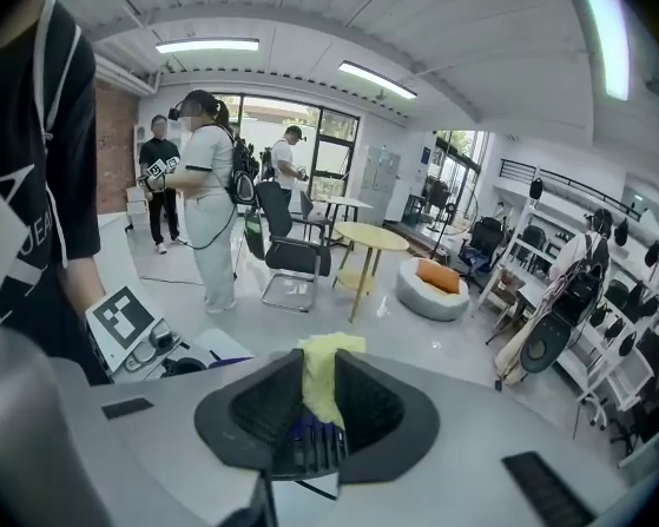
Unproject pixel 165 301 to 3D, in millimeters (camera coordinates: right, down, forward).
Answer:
(-1502, 350, 1248)

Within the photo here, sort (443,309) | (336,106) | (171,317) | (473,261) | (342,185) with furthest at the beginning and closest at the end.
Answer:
(342,185) → (336,106) → (473,261) → (443,309) → (171,317)

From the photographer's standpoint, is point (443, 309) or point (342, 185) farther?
point (342, 185)

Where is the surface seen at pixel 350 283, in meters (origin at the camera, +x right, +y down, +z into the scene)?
(0.183, 0.172, 1.514)

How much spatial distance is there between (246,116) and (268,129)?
531mm

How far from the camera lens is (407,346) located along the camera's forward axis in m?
1.385

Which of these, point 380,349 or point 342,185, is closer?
point 380,349

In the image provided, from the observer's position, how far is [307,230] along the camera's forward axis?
2.975 meters

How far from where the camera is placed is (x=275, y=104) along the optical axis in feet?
9.538

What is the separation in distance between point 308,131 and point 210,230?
12.292 feet

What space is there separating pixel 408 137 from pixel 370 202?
215.0cm

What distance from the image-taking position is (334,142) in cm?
375.2

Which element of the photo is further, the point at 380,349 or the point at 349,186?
the point at 349,186

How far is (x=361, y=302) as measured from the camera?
1788 mm

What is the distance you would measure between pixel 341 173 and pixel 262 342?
4257mm

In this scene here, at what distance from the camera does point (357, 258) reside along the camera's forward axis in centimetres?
257.7

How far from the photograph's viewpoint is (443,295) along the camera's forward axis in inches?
66.77

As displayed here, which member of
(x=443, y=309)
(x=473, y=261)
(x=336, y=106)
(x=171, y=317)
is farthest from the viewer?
(x=336, y=106)

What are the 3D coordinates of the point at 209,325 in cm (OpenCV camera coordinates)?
(-94.7, 49.8, 119.0)

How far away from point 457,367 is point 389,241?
1.251 metres

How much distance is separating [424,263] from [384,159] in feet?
9.200

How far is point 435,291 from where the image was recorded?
1.722m

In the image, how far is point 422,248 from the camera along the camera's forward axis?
3.381 meters
